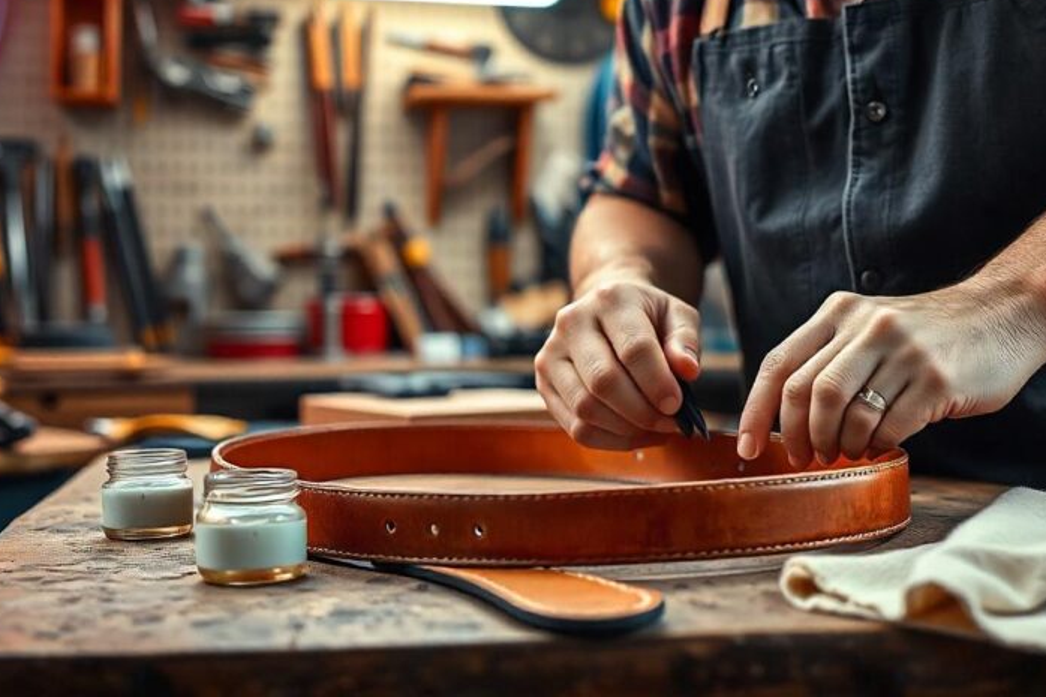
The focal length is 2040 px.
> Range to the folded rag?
1132 mm
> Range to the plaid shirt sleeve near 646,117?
1653 mm
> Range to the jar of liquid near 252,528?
1182 mm
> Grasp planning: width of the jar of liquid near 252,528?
65 mm
